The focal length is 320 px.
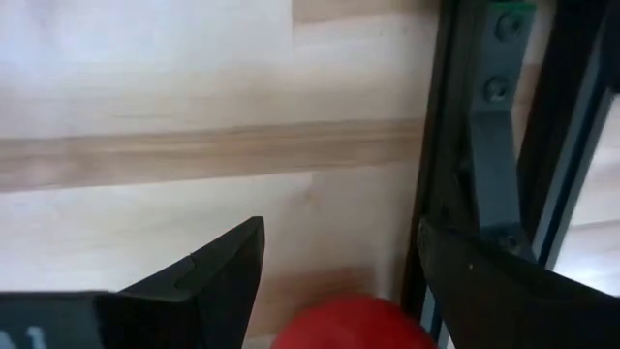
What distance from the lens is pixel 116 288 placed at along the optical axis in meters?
0.14

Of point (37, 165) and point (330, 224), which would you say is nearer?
point (37, 165)

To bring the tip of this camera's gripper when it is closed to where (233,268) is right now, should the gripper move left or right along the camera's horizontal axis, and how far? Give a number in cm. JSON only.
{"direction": "left", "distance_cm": 2.9}

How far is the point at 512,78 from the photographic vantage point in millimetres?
115

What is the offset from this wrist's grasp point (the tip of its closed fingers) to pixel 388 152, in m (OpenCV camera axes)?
(0.024, -0.029, 0.032)

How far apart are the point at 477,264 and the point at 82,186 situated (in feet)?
0.44

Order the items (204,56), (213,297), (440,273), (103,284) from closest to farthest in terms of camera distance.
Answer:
(213,297) < (440,273) < (204,56) < (103,284)

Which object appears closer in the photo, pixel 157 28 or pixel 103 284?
pixel 157 28

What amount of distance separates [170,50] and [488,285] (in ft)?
0.39

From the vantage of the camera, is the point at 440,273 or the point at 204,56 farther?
the point at 204,56

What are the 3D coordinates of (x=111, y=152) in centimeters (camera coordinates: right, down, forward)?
(-7.5, -0.9, 11.6)

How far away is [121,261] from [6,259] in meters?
0.04

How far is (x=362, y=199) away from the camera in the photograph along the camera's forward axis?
14.7 cm

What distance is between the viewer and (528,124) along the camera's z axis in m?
0.15

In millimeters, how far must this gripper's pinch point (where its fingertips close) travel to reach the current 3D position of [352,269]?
60

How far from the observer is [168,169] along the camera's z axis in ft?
0.40

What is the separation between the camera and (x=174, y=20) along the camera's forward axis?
10.5 centimetres

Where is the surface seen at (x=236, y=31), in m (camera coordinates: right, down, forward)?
(-0.027, -0.051, 0.110)

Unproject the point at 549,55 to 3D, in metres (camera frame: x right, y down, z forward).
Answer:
(0.105, -0.054, 0.137)

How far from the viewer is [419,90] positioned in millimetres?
133

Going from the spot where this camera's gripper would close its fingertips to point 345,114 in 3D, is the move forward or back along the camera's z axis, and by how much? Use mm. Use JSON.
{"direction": "forward", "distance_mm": 21}

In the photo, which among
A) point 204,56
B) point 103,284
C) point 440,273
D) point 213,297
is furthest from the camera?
point 103,284

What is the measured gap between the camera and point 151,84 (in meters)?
0.11

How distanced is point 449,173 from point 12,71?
159 millimetres

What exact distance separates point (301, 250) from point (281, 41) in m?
0.09

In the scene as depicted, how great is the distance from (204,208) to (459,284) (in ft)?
0.33

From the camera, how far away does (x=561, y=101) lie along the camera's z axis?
0.443 ft
